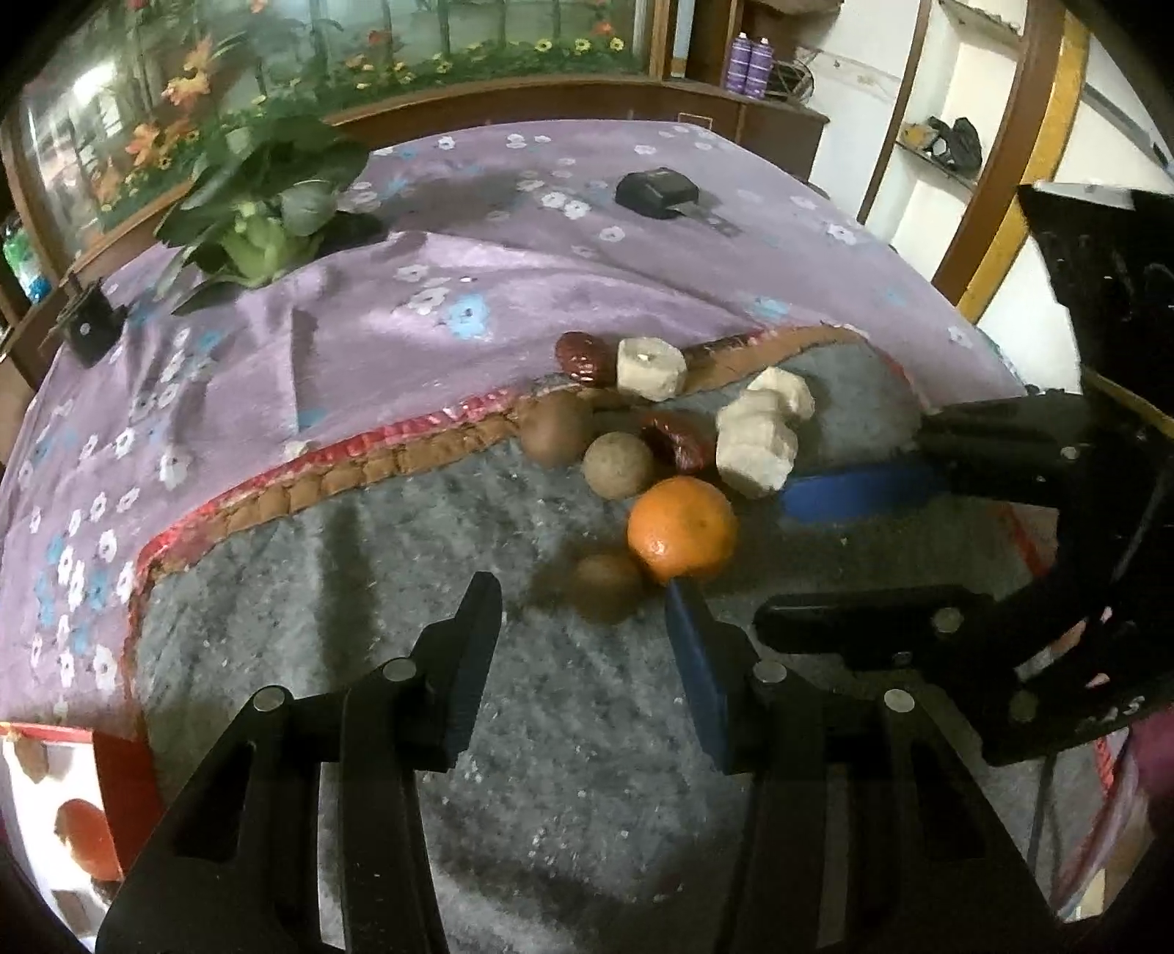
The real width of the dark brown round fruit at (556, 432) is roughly 1 inch.
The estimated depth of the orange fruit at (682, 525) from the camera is 5 inches.
